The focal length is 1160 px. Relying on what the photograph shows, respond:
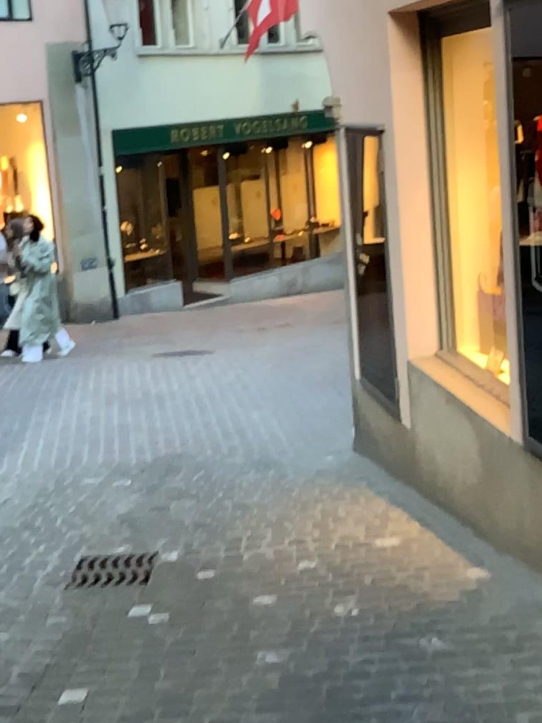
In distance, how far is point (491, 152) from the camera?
4.40 metres

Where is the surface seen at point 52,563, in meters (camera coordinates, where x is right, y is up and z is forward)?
(-0.94, -0.86, 5.01)

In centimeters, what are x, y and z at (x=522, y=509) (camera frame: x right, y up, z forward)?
(97, -56, 466)

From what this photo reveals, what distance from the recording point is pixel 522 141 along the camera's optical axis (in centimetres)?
426

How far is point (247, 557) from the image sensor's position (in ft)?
16.1

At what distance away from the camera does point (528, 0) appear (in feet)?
13.5

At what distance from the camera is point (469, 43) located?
4.73m

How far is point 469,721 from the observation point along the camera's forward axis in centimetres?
323

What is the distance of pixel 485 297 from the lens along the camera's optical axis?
15.4 feet

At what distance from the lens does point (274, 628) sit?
4073mm

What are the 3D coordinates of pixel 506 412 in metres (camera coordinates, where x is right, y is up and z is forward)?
(0.92, -0.19, 4.67)

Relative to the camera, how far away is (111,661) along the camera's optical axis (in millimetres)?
3897
